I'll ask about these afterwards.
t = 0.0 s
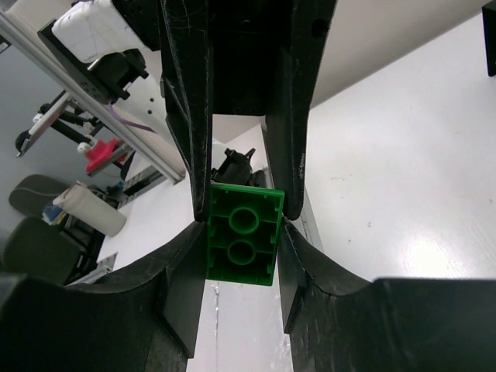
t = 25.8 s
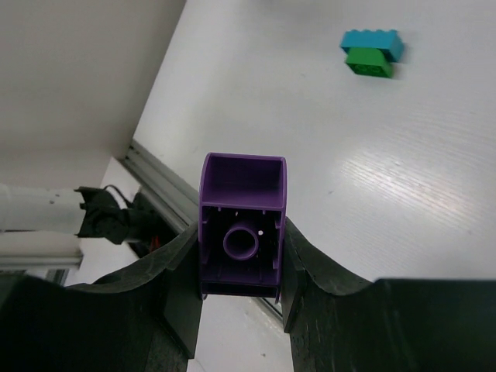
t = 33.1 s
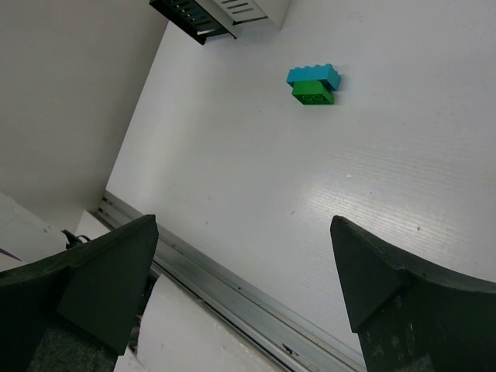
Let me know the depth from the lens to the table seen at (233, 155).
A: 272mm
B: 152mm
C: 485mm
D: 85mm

C

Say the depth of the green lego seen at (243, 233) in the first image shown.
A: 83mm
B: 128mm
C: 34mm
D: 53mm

B

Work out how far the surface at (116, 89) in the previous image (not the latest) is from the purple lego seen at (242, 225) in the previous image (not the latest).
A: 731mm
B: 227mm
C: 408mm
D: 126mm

A

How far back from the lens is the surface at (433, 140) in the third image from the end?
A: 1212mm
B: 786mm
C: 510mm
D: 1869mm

C

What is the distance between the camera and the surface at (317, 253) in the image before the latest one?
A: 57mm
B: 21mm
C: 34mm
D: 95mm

D

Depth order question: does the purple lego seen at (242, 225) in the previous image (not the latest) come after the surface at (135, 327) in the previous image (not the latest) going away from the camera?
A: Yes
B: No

A

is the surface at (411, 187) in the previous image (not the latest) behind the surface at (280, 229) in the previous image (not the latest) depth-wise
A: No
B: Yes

B

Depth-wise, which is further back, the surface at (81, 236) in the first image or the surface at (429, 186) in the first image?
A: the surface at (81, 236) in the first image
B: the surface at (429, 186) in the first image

A

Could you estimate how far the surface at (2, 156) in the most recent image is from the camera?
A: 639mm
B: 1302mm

A

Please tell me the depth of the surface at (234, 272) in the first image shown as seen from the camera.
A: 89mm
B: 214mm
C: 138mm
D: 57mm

C

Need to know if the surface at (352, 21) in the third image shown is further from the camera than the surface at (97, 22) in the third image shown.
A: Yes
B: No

B

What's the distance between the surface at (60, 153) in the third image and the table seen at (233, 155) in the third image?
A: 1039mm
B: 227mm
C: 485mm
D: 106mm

C

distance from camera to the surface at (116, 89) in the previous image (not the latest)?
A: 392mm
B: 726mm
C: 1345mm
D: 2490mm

B

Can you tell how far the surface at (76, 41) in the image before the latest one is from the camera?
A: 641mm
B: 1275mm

A

